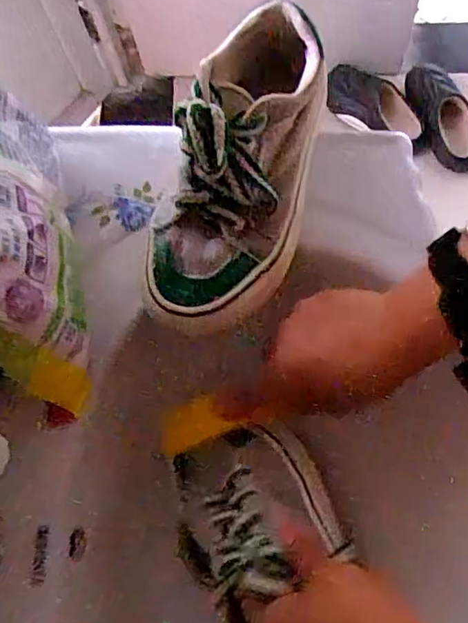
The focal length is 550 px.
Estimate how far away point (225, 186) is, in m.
0.322
